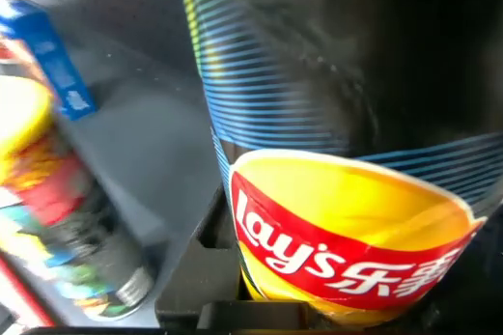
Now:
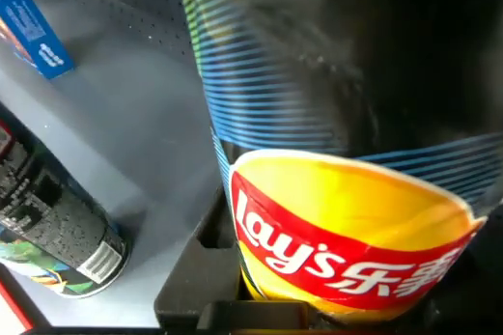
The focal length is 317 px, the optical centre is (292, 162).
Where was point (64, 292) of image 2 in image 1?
[102, 313]
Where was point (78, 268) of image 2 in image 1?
[119, 291]
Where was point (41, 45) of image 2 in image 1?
[70, 92]
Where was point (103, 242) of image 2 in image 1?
[138, 269]
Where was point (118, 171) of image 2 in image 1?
[140, 204]
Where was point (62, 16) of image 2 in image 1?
[83, 63]
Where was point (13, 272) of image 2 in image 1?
[48, 298]
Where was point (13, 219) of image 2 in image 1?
[85, 246]
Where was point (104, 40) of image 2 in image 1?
[123, 85]
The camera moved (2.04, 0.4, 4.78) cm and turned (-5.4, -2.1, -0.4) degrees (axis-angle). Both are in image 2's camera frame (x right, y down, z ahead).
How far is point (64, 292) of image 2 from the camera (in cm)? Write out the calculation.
Same point in image 1: (102, 313)
Lens distortion: small
With the camera's turn undone = (102, 313) rotated by (5.4, 2.1, 0.4) degrees = (123, 274)
Parallax in x = 123 - 64 = 59 px
Pixels from centre = 123 - 292 = -169 px
Depth = (focal length * move right - pixels from centre * move ahead) / parallax = (317 * 2.04 - (-169) * 4.78) / 59 = (646.68 - (-807.82)) / 59 = 1454.5 / 59 = 24.7 cm
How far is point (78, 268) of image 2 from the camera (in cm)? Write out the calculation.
Same point in image 1: (119, 291)
Lens distortion: small
With the camera's turn undone = (119, 291) rotated by (5.4, 2.1, 0.4) degrees = (138, 254)
Parallax in x = 138 - 78 = 60 px
Pixels from centre = 138 - 292 = -154 px
Depth = (focal length * move right - pixels from centre * move ahead) / parallax = (317 * 2.04 - (-154) * 4.78) / 60 = (646.68 - (-736.12)) / 60 = 1382.8 / 60 = 23.0 cm
